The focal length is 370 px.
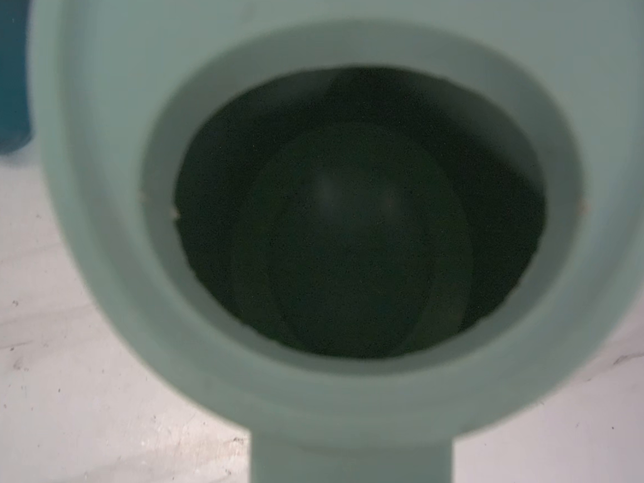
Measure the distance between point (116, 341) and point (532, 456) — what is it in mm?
315

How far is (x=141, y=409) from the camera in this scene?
28.6 centimetres

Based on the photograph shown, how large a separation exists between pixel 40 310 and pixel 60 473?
11.4 centimetres

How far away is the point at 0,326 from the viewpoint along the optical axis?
307 mm

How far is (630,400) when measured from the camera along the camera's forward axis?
0.25 m

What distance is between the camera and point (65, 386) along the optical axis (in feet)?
0.97

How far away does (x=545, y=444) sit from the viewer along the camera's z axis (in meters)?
0.25

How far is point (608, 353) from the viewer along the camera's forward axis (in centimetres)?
25.5

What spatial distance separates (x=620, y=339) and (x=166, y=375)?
1.047 ft

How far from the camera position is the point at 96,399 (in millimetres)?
290

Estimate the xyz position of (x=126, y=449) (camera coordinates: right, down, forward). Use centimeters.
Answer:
(-14.2, 14.3, 28.3)

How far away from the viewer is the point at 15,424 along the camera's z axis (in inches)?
11.59

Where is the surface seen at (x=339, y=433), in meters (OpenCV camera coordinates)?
(0.002, 0.023, 0.047)

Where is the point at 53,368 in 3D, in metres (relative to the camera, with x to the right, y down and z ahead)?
(-0.203, 0.090, 0.297)

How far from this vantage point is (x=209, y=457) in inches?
10.85

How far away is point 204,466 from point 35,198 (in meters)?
0.24
